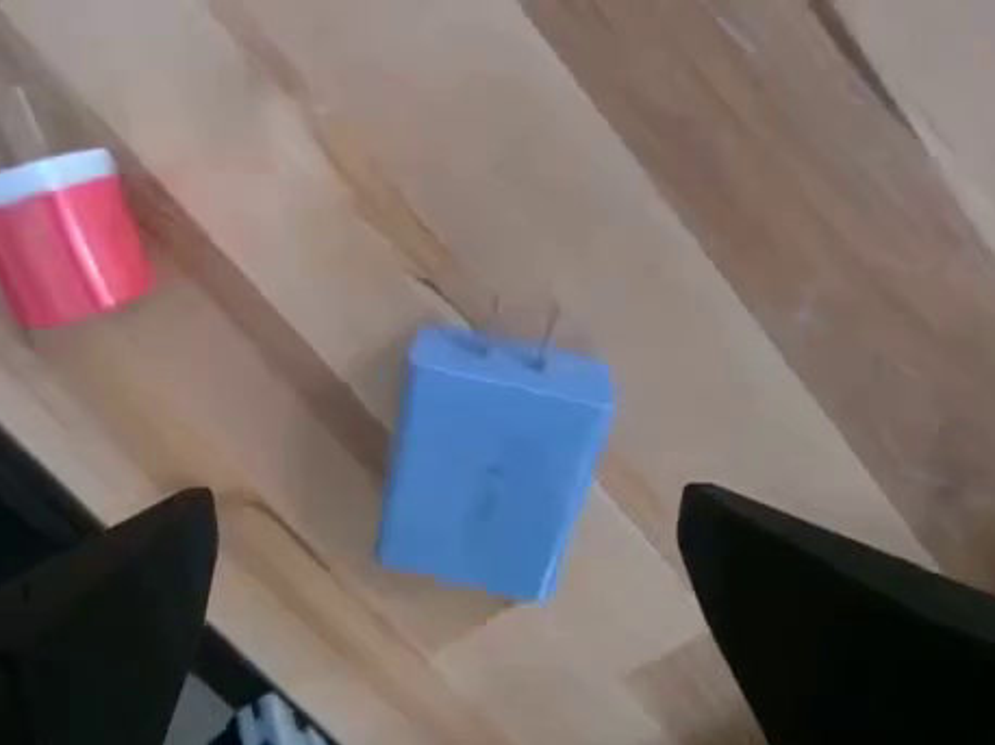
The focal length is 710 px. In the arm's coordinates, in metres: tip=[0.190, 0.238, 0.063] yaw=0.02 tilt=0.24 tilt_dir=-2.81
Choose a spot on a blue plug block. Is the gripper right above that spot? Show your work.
Blue plug block: pixel (505, 422)
Where the gripper would land: (495, 394)
Gap right in the picture: about 0.003 m
Gap up in the picture: about -0.006 m
Picture right, in the arm's axes = (cos(yaw), sin(yaw)) = (cos(0.02), sin(0.02)) = (1.000, 0.020)
Picture up, in the arm's axes = (-sin(yaw), cos(yaw)) = (-0.020, 1.000)
Move = gap right * picture right + gap up * picture up = 0.003 * (1.000, 0.020) + (-0.006) * (-0.020, 1.000) = (0.003, -0.006) m
New position = tip + move = (0.190, 0.238) + (0.003, -0.006) = (0.193, 0.232) m
Length of the move = sqrt(0.003^2 + (-0.006)^2) = 0.007 m
Lined up (within 0.02 m)? 0.007 < 0.02, so yes
